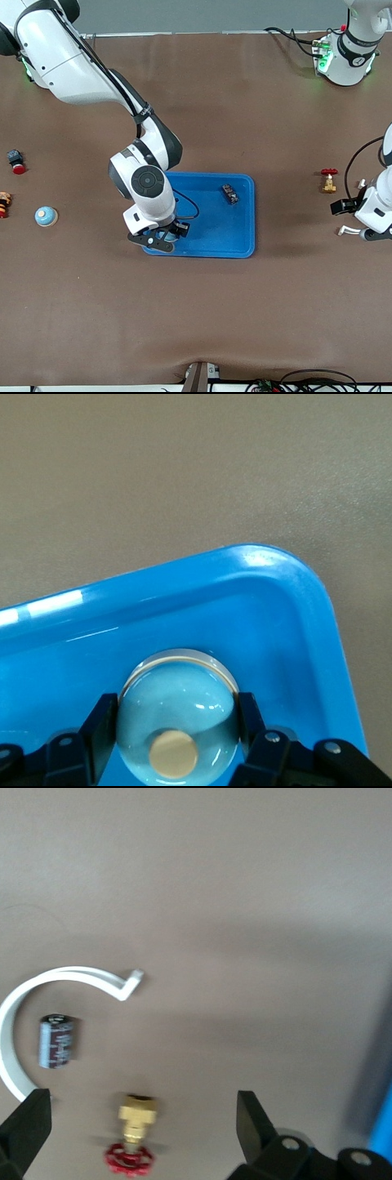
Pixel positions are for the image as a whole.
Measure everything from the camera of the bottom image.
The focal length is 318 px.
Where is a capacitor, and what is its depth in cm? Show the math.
Location: (57, 1040)
Edge pixels: (56, 1014), (56, 1067)
Span in the image = 1067 - 1014 = 53 px
True span ≈ 5.3 cm
Depth = focal length * true span / span in the image = 318 * 5.3 / 53 = 31.8 cm
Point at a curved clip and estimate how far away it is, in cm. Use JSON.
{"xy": [1, 1037], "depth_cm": 31.0}
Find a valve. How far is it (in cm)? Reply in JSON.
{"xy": [131, 1140], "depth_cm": 32.6}
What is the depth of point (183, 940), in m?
0.298
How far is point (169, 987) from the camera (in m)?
0.311
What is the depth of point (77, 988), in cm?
31.4
